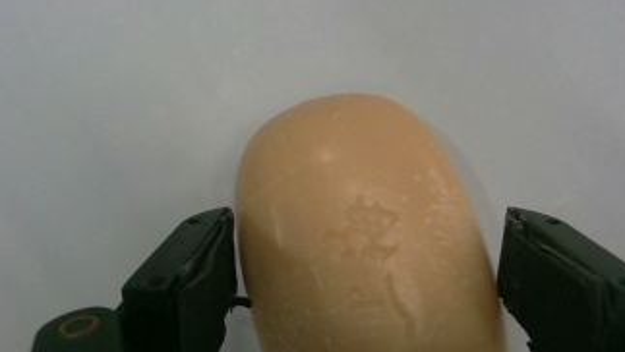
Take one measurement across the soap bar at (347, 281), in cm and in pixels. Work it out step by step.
Real size ≈ 4.9 cm
Edge pixels: (254, 305), (481, 248)
Size in pixels = √((481 - 254)² + (305 - 248)²) = 234 px
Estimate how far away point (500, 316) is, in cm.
9.0
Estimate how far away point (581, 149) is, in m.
0.123
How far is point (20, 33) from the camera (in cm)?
13.3
